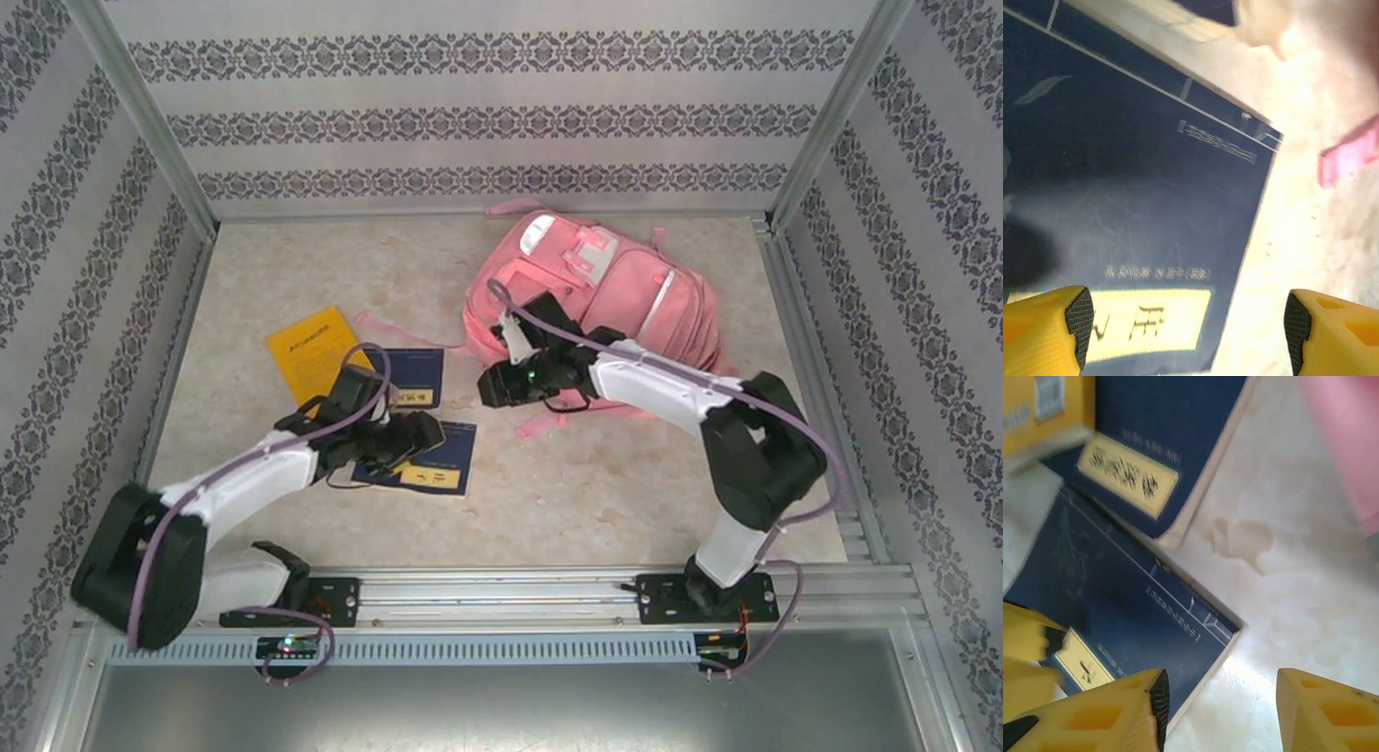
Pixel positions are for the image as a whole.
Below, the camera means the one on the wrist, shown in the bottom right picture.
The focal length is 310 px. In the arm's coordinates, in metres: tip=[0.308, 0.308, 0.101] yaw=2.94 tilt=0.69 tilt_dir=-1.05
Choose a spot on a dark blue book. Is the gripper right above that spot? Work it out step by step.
Dark blue book: pixel (1118, 603)
Spot straight below the gripper: (1296, 638)
Offset right in the picture ≈ -0.123 m
Offset up in the picture ≈ 0.016 m
Picture right, in the arm's axes = (cos(yaw), sin(yaw)) = (cos(2.94), sin(2.94)) = (-0.980, 0.200)
Picture up, in the arm's axes = (-sin(yaw), cos(yaw)) = (-0.200, -0.980)
Move = offset right · picture right + offset up · picture up = -0.123 · (-0.980, 0.200) + 0.016 · (-0.200, -0.980) = (0.117, -0.040) m
Target = tip + move = (0.308, 0.308) + (0.117, -0.040) = (0.425, 0.268) m
Length of the move = √(0.117² + (-0.040)²) = 0.124 m
Lined up (within 0.02 m)? 0.124 ≥ 0.02, so no
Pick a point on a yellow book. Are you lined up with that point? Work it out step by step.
Yellow book: pixel (1024, 411)
Spot straight below the gripper: (1296, 638)
Offset right in the picture ≈ -0.204 m
Offset up in the picture ≈ 0.166 m
Picture right, in the arm's axes = (cos(yaw), sin(yaw)) = (cos(2.94), sin(2.94)) = (-0.980, 0.200)
Picture up, in the arm's axes = (-sin(yaw), cos(yaw)) = (-0.200, -0.980)
Move = offset right · picture right + offset up · picture up = -0.204 · (-0.980, 0.200) + 0.166 · (-0.200, -0.980) = (0.167, -0.203) m
Target = tip + move = (0.308, 0.308) + (0.167, -0.203) = (0.475, 0.105) m
Length of the move = √(0.167² + (-0.203)²) = 0.263 m
Lined up (within 0.02 m)? 0.263 ≥ 0.02, so no
